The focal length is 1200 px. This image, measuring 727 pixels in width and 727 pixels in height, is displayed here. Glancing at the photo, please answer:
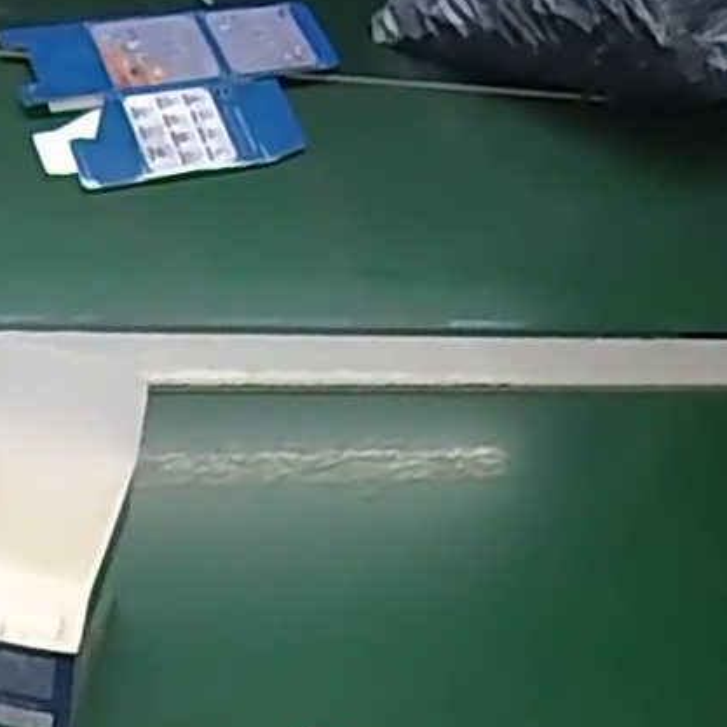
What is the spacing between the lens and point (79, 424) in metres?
0.529

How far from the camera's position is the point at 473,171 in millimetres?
1048

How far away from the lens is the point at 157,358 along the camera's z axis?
718 millimetres

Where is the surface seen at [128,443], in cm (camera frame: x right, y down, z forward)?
(-10.3, 3.5, 53.3)

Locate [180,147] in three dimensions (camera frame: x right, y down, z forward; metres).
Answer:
(-0.124, -0.147, 0.813)

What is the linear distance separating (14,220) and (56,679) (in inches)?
13.12

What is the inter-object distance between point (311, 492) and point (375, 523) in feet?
0.148

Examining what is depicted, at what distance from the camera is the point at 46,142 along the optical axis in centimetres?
78.9

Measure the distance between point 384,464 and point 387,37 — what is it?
0.380m

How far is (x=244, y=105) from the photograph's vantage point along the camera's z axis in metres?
0.845

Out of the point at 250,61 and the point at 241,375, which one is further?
the point at 250,61

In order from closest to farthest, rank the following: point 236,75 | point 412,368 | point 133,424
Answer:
point 133,424
point 412,368
point 236,75

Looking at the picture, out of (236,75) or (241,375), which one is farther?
(236,75)

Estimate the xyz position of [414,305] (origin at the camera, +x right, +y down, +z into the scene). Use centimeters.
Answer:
(3.3, -3.8, 79.6)

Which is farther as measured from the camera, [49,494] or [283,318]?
[283,318]

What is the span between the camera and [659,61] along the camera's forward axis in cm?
87.2

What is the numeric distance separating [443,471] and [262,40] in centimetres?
36.3

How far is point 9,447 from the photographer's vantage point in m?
0.539

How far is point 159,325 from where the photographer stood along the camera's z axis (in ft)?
2.402

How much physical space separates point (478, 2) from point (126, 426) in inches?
19.75

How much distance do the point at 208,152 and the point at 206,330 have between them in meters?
0.143

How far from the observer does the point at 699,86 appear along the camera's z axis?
877 millimetres

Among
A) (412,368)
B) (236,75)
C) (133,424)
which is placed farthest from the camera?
(236,75)
